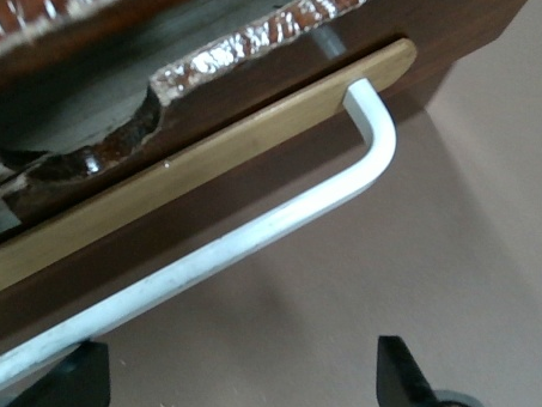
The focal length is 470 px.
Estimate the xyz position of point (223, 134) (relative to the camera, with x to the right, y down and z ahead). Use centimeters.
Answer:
(-1.5, -2.1, 14.3)

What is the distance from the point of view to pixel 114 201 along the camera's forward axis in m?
0.14

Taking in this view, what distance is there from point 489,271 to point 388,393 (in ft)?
0.57

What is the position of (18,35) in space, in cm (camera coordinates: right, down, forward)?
(-5.3, -3.5, 9.5)

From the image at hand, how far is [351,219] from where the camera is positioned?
292 mm

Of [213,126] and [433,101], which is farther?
[433,101]

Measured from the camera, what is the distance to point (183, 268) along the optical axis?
0.458 ft

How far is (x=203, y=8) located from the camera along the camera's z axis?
0.387 ft

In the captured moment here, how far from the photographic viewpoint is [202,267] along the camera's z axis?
0.456ft

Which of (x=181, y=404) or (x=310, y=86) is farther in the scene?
(x=181, y=404)

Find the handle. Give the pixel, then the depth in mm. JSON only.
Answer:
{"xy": [182, 269], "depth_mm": 140}

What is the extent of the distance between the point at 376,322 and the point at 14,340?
21.6 centimetres

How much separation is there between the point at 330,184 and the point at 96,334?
0.279 feet

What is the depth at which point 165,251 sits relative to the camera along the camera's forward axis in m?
0.29

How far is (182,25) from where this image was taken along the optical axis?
119 mm

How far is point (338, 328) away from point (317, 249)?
48 mm

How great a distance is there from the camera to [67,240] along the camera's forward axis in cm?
14.7
